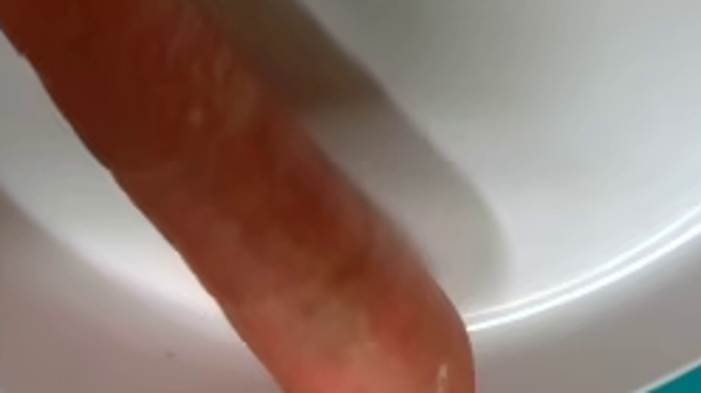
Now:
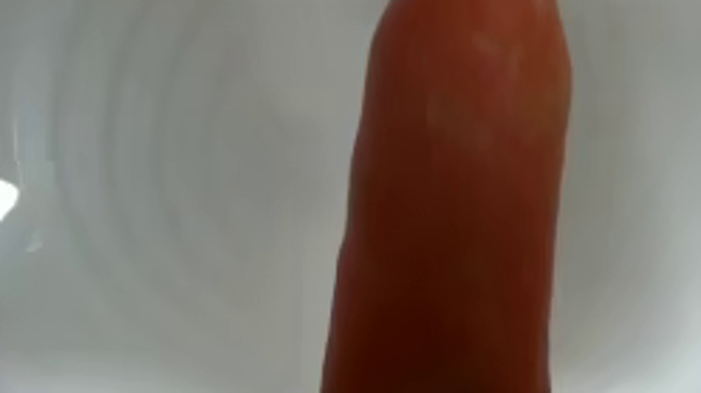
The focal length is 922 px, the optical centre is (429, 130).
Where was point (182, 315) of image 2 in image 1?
hidden
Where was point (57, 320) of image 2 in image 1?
hidden
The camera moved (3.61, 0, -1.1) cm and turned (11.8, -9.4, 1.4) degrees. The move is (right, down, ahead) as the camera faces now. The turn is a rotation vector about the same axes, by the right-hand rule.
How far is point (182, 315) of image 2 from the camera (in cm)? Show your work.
Same point in image 1: hidden, so can't triangulate
Estimated depth ≈ 14.9 cm
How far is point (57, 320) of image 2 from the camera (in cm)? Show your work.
Same point in image 1: hidden, so can't triangulate
Estimated depth ≈ 14.5 cm
